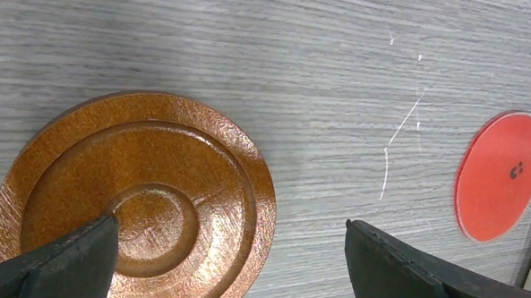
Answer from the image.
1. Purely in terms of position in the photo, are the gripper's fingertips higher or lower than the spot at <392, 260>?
Higher.
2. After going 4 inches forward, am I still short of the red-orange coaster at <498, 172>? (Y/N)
N.
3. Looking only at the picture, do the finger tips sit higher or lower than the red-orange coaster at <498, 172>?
Lower.
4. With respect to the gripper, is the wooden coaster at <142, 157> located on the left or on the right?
Left.
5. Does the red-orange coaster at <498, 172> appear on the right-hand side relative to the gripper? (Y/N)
Y.
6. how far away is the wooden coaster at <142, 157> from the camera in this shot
5.6 inches.
